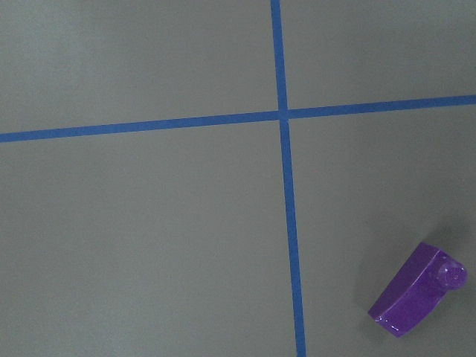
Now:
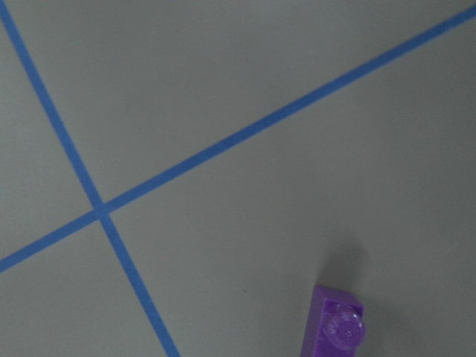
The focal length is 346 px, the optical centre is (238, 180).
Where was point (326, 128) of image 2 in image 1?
out of view
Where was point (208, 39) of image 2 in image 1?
[424, 18]
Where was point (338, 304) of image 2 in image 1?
[445, 257]
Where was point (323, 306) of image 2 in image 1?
[436, 253]
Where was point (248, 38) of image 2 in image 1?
[456, 31]
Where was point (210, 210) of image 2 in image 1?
[367, 150]
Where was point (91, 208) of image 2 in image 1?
[277, 109]
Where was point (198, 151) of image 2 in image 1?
[377, 101]
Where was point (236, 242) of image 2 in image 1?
[376, 183]
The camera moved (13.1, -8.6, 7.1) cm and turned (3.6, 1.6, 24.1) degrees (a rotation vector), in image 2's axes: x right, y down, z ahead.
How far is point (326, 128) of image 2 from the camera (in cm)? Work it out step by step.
Match in image 1: out of view, so can't triangulate
Estimated depth: about 30.4 cm
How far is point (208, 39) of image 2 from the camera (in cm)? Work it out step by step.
Match in image 1: (424, 18)
Lens distortion: small
With the camera's turn undone = (424, 18) rotated by (-3.6, -1.6, -24.1) degrees = (332, -12)
Parallax in x = 332 - 208 = 124 px
Pixels from centre = 332 - 238 = 94 px
Depth = (focal length * move right - pixels from centre * move ahead) / parallax = (346 * 13.1 - 94 * 7.1) / 124 = (4532.6 - 667.4) / 124 = 3865.2 / 124 = 31.2 cm
